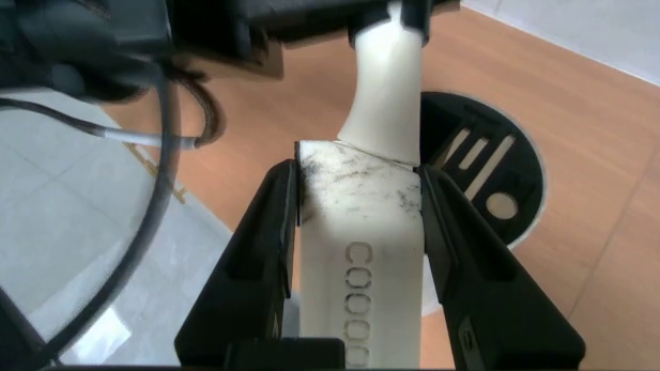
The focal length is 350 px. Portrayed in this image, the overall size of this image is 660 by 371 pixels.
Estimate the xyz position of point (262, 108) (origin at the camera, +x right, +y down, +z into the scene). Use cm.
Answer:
(-10.5, -12.0, 54.8)

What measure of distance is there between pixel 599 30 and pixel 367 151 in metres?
0.568

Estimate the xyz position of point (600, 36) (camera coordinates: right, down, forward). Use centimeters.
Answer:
(40.6, -22.3, 51.9)

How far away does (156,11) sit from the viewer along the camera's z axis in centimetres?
11.9

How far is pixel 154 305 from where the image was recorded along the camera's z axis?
1.228 meters

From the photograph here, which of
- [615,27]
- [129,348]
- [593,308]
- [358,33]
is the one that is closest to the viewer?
[358,33]

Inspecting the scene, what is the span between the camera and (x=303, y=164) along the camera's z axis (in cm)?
15.3

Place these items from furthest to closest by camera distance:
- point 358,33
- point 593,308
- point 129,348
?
point 129,348 → point 593,308 → point 358,33

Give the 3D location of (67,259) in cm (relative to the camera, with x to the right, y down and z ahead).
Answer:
(-88.8, 25.0, 119.2)

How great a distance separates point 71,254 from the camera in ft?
3.923

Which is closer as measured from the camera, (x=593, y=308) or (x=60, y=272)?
(x=593, y=308)

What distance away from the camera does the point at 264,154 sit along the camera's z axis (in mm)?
498

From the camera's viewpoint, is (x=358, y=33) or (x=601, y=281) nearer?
(x=358, y=33)

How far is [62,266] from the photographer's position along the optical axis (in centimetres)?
118.7

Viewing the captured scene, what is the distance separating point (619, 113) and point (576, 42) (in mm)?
138

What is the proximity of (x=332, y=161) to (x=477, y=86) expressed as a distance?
0.476m

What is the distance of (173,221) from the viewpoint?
53.26 inches

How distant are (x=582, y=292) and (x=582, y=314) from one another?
25mm

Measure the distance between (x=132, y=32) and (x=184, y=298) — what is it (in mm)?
1260

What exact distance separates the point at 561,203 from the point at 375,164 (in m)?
0.385

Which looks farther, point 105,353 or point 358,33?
point 105,353

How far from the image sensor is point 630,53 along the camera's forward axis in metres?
0.509

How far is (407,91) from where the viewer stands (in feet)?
0.540
